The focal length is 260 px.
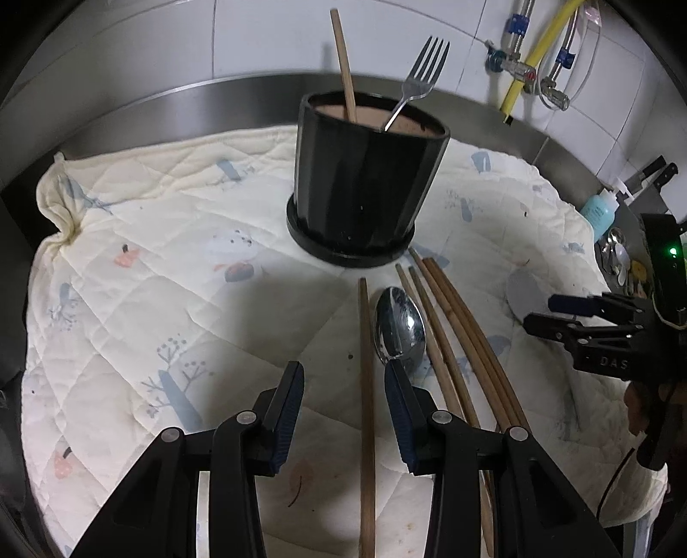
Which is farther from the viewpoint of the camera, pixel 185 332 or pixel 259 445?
pixel 185 332

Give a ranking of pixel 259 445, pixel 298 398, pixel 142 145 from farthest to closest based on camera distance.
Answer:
1. pixel 142 145
2. pixel 298 398
3. pixel 259 445

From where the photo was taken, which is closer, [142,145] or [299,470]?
[299,470]

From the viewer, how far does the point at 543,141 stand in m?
0.386

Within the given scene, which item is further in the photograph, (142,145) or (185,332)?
(142,145)

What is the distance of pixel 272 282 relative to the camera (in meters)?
0.186

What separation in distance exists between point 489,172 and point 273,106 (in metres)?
0.337

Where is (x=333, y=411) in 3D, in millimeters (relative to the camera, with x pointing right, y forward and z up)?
(-6, 144, -66)

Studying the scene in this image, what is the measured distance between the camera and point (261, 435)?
7.2 cm

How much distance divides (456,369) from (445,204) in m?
0.202

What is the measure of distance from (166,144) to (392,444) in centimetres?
32.3

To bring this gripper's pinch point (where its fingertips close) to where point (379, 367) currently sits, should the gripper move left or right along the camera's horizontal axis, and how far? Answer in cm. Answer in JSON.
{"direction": "right", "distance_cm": 2.3}

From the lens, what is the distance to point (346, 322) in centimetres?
17.8

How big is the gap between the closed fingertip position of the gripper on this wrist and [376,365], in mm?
40

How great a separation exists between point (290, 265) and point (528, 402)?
0.219 meters

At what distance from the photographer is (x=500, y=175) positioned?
36.0 cm

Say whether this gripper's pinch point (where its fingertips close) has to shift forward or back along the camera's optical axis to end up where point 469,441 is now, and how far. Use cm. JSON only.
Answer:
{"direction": "back", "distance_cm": 6.6}

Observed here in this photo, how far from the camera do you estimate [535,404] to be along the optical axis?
0.160 metres

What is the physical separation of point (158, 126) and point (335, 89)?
7.51 inches

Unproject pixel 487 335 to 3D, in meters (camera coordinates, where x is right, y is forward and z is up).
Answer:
(0.116, 0.190, -0.030)

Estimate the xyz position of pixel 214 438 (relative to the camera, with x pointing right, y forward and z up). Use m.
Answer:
(-0.039, 0.065, -0.042)

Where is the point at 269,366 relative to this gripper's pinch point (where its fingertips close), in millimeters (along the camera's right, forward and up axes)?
(-45, 22, -7)

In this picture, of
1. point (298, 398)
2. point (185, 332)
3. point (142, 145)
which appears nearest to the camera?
point (298, 398)

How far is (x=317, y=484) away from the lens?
118 millimetres

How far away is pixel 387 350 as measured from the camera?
0.529 feet

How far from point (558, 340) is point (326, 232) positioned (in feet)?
0.656

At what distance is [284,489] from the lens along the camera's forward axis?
0.373ft
